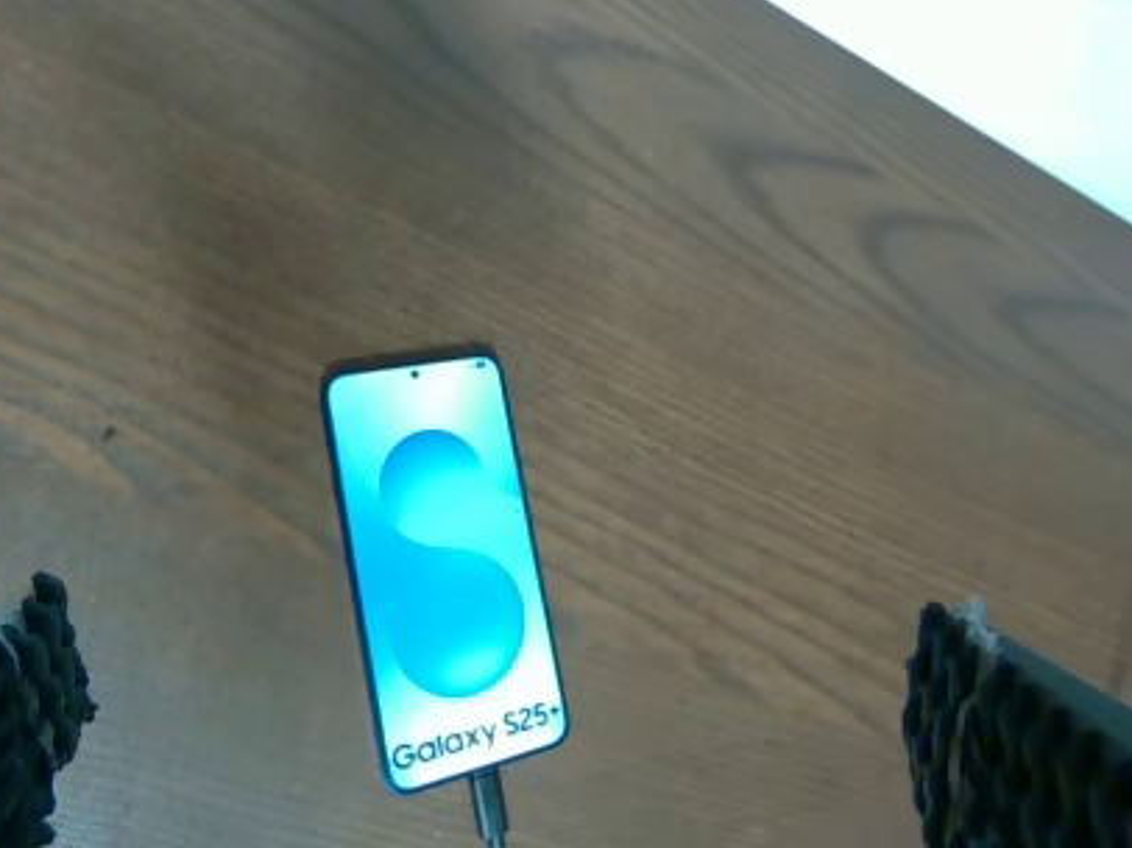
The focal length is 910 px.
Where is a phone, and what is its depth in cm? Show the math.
Pixel: (430, 495)
Endpoints: (409, 355), (478, 768)
Apparent size = sqrt((478 - 409)^2 + (768 - 355)^2) = 419 px
True size: about 15.8 cm
Distance from the camera = focal length * true size / apparent size = 910 * 15.8 / 419 = 34.3 cm
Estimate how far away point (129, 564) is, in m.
0.314
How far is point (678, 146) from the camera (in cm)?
44.7
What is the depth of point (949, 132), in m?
0.528
